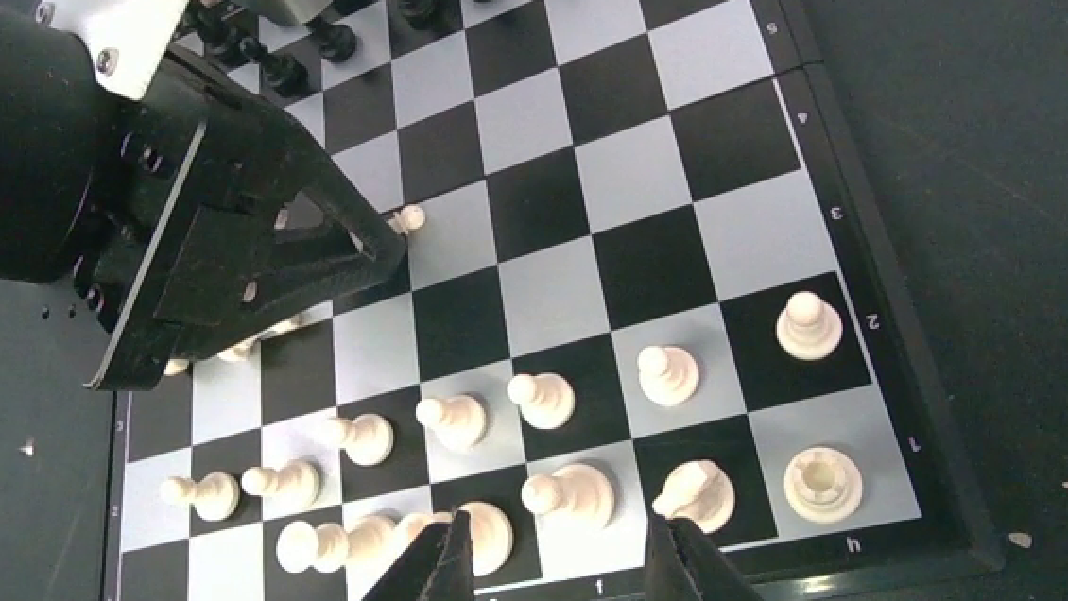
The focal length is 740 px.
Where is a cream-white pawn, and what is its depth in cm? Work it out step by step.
Pixel: (698, 490)
Endpoints: (667, 479), (733, 512)
Size in pixels = √((733 - 667)² + (512 - 479)²) = 74 px
Physical size ≈ 1.8 cm
Distance from the camera = focal length × physical size / size in pixels = 740 × 1.8 / 74 = 18.0 cm
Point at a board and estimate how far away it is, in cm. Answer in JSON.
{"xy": [617, 140], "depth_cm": 23.2}
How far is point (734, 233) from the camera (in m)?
0.208
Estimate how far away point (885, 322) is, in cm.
18.6
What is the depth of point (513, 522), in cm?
20.7
